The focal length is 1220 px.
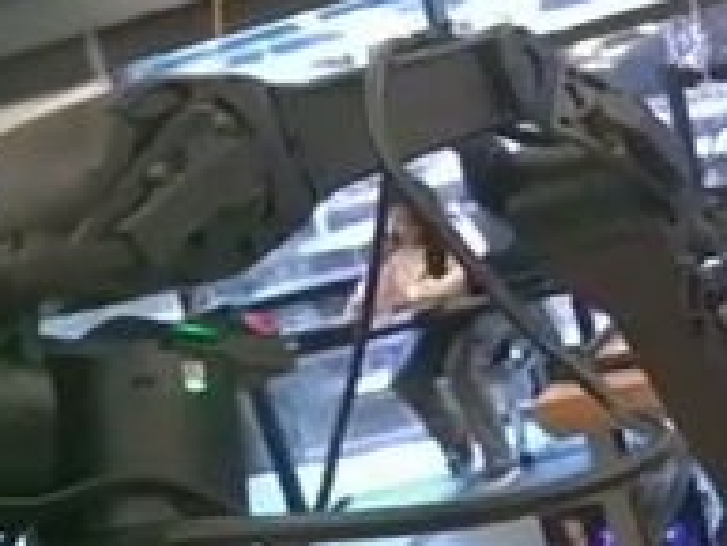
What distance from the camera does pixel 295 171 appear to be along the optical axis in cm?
39.5

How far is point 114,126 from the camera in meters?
0.353

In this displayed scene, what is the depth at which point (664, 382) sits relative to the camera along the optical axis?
0.586 meters

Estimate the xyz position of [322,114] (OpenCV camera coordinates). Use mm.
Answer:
(-11, -51, 421)

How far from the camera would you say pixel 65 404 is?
0.338 metres

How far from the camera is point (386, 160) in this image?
439 mm

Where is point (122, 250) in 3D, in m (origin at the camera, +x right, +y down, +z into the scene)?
(-0.057, -0.005, 0.335)

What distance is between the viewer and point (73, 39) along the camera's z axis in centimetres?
514.1

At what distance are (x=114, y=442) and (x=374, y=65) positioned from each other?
0.565ft

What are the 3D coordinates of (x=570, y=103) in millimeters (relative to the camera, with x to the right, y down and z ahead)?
(88, -72, 521)

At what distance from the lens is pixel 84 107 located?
1.195 feet

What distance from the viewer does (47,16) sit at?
5.158 meters

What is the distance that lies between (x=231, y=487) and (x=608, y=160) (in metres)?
0.241

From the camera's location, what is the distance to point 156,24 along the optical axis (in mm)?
5011
